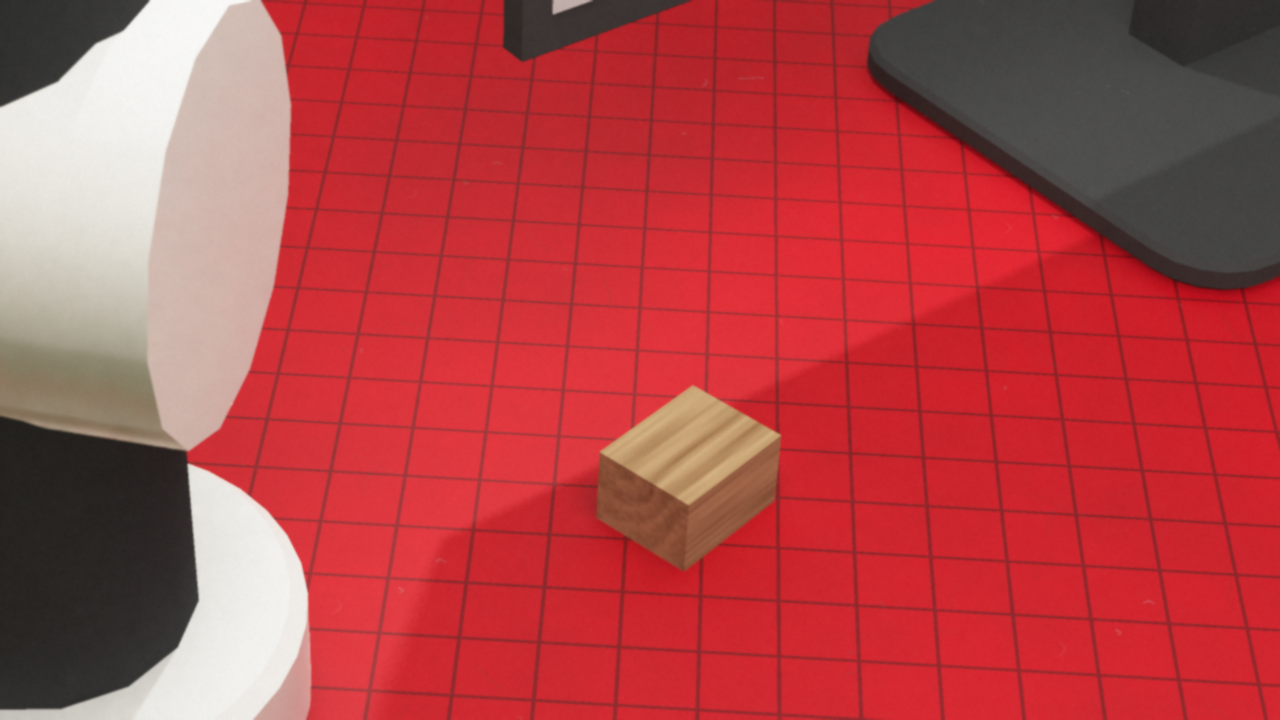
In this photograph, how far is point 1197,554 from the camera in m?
0.685

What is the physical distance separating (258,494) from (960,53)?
11.87 inches

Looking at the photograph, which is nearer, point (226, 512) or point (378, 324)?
point (226, 512)

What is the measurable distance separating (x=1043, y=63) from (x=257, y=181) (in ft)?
1.255

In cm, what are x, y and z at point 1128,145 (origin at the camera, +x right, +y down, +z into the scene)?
(15.4, -6.8, 81.9)

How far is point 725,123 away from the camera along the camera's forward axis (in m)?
0.836

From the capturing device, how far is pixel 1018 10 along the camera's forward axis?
34.69 inches

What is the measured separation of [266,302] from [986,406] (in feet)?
0.801

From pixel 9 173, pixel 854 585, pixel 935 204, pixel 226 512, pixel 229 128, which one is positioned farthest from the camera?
pixel 935 204

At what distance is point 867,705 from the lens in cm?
63.6

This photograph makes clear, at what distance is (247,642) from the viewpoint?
1.949 feet

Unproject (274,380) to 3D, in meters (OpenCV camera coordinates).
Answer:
(-0.102, 0.006, 0.724)

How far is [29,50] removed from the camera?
48.2 centimetres

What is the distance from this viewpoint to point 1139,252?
78.3 cm

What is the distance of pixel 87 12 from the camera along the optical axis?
1.594ft

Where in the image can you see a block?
[687, 477]

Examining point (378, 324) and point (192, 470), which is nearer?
point (192, 470)

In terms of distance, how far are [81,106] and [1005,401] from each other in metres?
0.328
